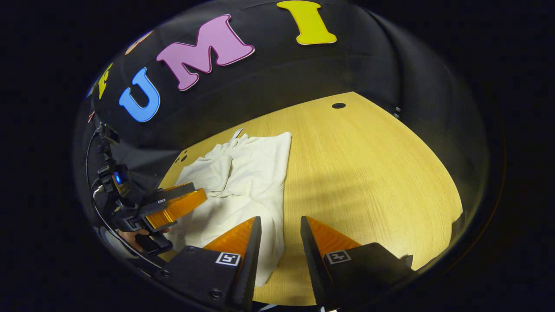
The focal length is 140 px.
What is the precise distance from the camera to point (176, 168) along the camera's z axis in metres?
0.658

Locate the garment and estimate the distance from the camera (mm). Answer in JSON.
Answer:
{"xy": [247, 173], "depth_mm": 340}

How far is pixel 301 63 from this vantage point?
419mm

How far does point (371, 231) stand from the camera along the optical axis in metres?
0.153

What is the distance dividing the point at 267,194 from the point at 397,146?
1.083ft

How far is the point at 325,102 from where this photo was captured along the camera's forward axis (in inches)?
20.98

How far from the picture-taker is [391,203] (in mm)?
168

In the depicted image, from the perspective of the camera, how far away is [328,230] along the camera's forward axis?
106 mm

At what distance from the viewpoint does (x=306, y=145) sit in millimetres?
373

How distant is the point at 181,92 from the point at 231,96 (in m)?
0.249

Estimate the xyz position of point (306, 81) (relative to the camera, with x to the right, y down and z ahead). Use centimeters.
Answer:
(12.2, -37.5, 49.5)

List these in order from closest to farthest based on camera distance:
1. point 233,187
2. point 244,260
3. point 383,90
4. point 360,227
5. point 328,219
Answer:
point 244,260, point 360,227, point 328,219, point 233,187, point 383,90

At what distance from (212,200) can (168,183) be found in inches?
18.82

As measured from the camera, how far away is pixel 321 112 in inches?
19.29

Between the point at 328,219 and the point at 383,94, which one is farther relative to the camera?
the point at 383,94

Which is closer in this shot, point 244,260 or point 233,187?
point 244,260

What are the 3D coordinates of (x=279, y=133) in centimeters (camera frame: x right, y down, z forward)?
(0.7, -10.4, 48.0)

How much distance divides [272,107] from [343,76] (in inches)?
14.74
